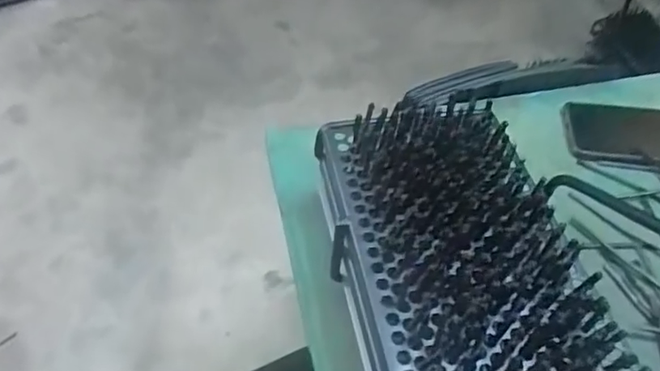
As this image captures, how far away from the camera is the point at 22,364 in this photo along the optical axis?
1071 millimetres

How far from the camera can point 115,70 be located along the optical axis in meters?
1.496

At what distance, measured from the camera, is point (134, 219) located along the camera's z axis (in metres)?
1.228

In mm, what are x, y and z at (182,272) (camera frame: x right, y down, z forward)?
(-295, 174, 1155)

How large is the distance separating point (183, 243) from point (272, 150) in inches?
28.41

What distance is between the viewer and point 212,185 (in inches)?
48.27

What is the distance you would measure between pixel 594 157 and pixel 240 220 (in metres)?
0.795

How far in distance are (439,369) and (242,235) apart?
0.897 meters

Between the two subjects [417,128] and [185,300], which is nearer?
[417,128]

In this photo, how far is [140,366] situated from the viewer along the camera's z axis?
1.013 m

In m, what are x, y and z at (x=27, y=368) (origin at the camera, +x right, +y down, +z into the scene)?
(-0.545, 0.329, 1.061)

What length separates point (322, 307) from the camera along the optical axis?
0.433m

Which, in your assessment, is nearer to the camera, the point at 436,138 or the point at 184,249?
the point at 436,138

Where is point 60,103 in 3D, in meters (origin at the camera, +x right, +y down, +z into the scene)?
(-0.673, -0.207, 1.446)

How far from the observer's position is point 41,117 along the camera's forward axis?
145.9 cm

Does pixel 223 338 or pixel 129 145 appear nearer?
pixel 223 338

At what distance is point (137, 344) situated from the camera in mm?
1048

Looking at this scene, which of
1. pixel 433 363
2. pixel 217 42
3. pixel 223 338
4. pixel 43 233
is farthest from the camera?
pixel 217 42

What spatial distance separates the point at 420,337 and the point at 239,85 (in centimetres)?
127.0

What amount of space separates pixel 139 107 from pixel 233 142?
315 mm

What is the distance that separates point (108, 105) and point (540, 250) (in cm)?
128.0

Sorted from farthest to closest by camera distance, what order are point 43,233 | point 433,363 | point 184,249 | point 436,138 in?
1. point 43,233
2. point 184,249
3. point 436,138
4. point 433,363

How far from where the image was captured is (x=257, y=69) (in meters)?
1.519
